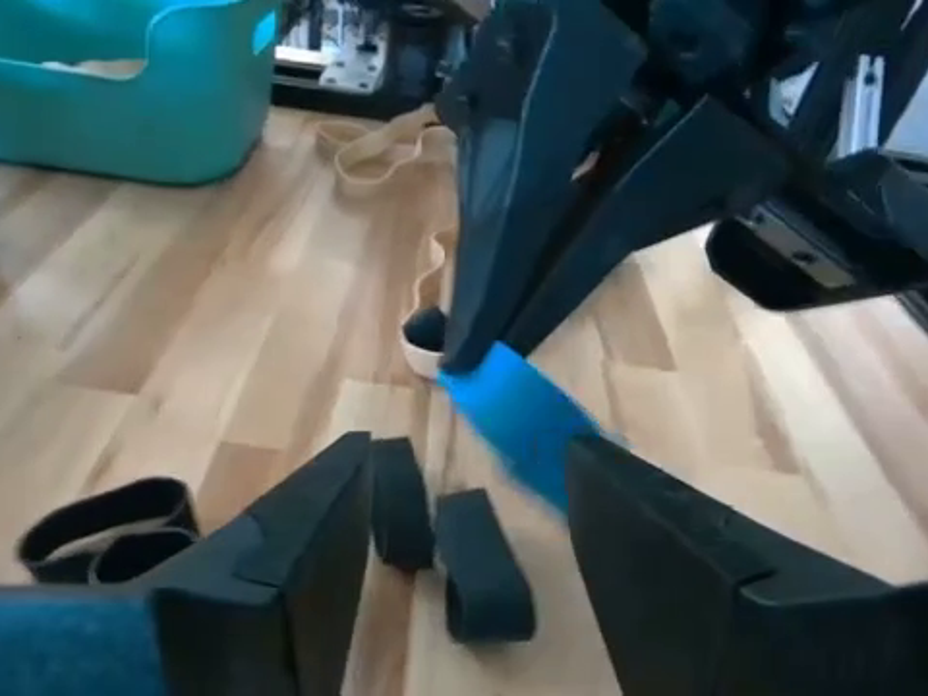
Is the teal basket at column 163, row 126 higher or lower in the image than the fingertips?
higher
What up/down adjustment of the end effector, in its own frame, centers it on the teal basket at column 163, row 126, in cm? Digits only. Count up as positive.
+5.6
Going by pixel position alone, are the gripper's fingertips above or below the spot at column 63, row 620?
above
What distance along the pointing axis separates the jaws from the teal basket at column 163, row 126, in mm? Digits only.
307
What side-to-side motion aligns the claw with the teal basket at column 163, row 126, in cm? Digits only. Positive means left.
+16.6
